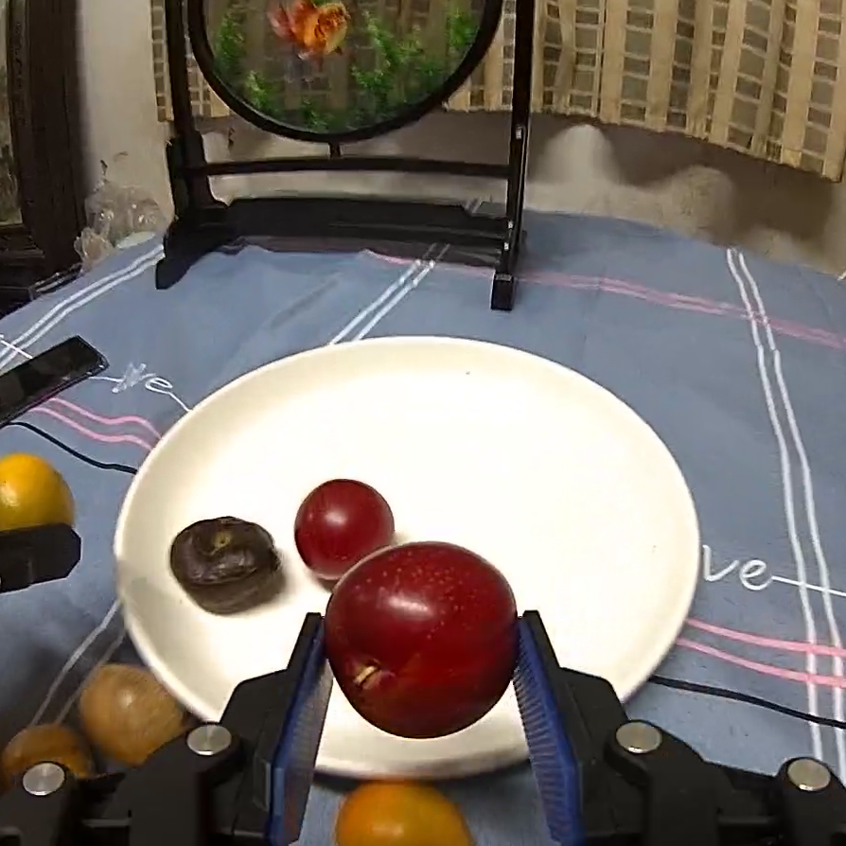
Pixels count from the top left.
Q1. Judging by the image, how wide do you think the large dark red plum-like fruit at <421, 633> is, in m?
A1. 0.038m

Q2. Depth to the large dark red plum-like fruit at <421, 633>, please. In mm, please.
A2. 106mm

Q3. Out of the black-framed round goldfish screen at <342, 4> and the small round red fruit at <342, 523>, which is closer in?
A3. the small round red fruit

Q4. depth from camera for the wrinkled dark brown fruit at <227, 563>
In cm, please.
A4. 22.3cm

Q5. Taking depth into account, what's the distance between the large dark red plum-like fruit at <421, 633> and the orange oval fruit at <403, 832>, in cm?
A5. 8.3cm

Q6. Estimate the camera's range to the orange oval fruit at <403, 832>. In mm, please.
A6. 145mm

